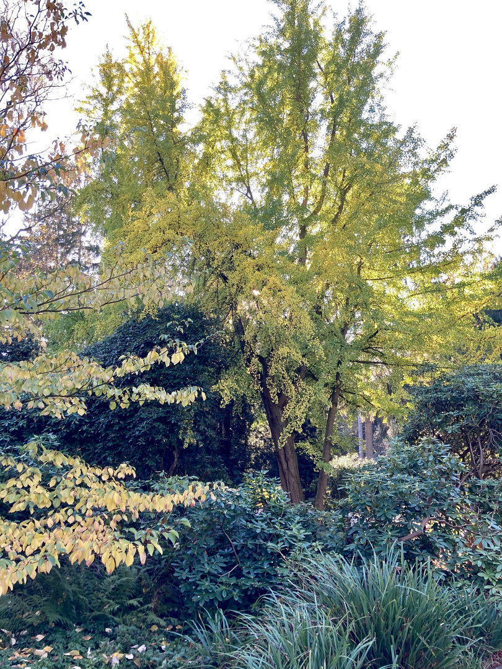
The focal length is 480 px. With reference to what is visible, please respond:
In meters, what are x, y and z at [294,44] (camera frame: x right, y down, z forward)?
(0.94, -6.24, 10.39)

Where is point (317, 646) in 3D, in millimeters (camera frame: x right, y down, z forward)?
(374, 1753, 2711)

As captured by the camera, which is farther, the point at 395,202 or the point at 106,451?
the point at 395,202

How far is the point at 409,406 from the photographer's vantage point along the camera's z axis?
7.99 meters

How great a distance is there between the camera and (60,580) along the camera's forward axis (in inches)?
170

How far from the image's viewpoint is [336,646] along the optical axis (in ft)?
8.92

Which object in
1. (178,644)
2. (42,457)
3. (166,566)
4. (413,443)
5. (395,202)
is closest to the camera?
(42,457)

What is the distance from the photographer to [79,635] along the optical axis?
157 inches

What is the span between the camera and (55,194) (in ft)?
8.67

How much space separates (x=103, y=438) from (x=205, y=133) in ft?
22.5

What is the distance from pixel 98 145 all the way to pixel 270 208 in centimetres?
708

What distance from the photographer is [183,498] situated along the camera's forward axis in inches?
132

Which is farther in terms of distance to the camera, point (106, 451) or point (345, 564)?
point (106, 451)

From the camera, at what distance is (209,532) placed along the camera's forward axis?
468 centimetres

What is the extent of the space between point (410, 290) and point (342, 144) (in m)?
3.22

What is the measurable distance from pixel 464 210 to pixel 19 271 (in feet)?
25.7

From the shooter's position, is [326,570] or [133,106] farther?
[133,106]

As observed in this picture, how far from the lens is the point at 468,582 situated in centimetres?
380

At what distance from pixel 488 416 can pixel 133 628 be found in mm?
4827

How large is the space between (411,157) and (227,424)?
6.86 meters

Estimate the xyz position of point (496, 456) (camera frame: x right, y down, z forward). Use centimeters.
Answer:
(315, 157, 618)

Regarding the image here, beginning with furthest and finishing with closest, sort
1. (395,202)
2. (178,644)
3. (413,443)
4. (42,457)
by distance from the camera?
1. (395,202)
2. (413,443)
3. (178,644)
4. (42,457)

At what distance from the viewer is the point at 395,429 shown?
1655 cm
